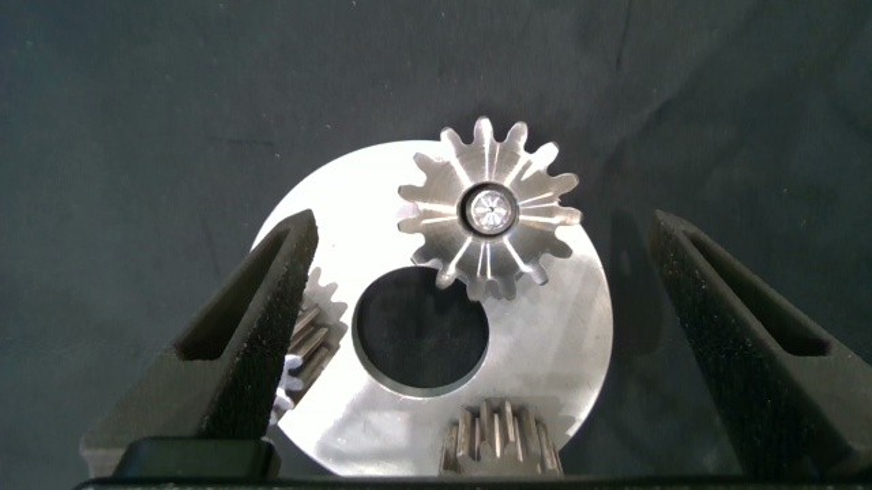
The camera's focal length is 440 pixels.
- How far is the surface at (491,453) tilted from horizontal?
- 65°.
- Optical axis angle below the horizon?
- 79°.
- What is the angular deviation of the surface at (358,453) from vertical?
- 86°.
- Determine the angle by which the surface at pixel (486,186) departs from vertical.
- 88°.
